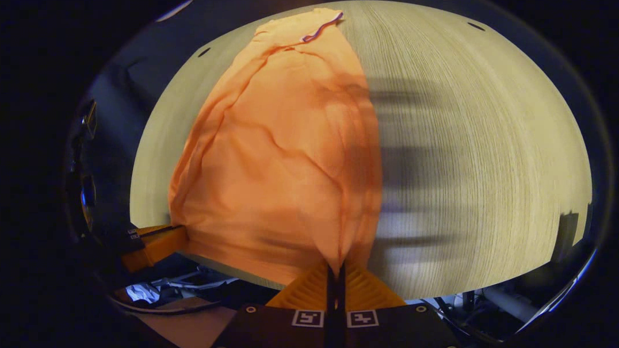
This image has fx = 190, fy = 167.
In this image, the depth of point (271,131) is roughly 18.6 centimetres.
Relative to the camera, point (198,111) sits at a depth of 26.1 centimetres.
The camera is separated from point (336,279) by 10.7 centimetres.
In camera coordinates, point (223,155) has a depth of 20.1 centimetres.
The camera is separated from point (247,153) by 19.0 centimetres.
